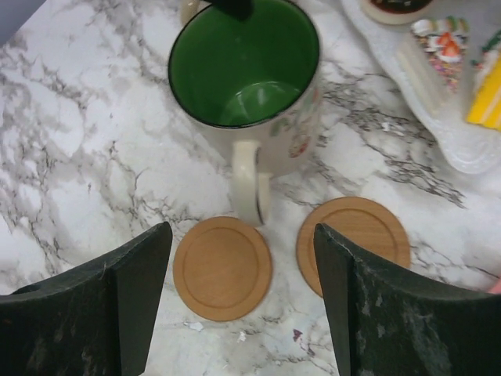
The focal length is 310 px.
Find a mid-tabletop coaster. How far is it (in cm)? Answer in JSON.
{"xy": [223, 268], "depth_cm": 26.9}
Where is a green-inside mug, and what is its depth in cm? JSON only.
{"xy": [267, 123], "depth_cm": 17.0}
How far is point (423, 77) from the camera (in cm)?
25.0
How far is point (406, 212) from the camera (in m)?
0.255
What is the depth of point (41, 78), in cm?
38.1
